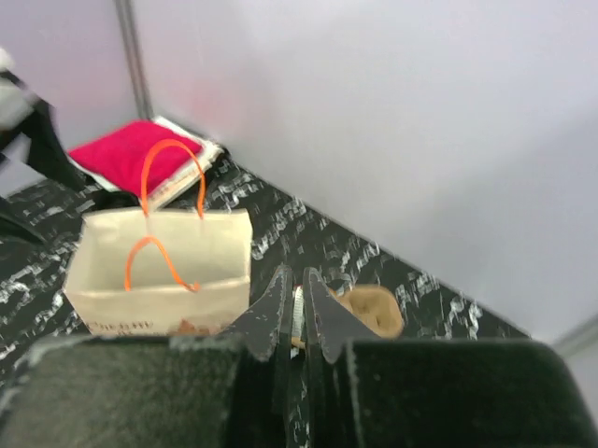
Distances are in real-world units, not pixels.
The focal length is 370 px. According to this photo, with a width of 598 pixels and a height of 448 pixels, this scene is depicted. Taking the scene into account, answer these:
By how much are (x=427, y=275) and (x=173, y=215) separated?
580 mm

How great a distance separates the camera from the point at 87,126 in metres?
0.959

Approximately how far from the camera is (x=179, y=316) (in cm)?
46.3

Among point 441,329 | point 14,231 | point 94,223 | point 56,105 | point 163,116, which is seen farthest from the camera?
point 163,116

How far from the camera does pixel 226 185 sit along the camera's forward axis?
3.082 feet

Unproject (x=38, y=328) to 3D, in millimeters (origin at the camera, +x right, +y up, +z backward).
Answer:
(-460, -175, -630)

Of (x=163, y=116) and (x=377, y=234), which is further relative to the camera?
(x=163, y=116)

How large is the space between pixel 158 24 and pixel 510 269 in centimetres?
94.7

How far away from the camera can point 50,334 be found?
2.052ft

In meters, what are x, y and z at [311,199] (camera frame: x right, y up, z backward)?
(0.022, 0.071, -0.910)

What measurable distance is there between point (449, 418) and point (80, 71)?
1.076m

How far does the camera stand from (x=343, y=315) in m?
0.093

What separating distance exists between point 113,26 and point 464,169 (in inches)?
34.35

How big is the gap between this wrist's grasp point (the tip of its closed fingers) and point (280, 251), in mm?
672

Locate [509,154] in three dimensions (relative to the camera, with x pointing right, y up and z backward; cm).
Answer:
(33.3, 11.8, -58.4)

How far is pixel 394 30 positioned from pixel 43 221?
0.793 m

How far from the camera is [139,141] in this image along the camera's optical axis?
0.919 meters

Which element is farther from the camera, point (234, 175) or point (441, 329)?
point (234, 175)

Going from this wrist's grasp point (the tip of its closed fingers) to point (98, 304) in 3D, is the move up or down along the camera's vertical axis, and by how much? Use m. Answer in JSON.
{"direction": "down", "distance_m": 0.069}

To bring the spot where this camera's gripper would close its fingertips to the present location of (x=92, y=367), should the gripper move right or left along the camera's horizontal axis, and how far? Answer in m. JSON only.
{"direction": "left", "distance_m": 0.017}

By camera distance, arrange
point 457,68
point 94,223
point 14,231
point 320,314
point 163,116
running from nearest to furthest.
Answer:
point 320,314 → point 14,231 → point 94,223 → point 457,68 → point 163,116

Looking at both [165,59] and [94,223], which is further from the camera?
[165,59]

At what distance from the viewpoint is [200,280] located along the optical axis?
0.603m

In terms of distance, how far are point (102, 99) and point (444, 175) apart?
870 mm

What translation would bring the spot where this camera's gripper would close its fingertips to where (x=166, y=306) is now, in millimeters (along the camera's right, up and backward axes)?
(-162, -76, -291)

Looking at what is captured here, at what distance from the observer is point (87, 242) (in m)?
0.471

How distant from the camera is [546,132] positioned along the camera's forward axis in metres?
0.537
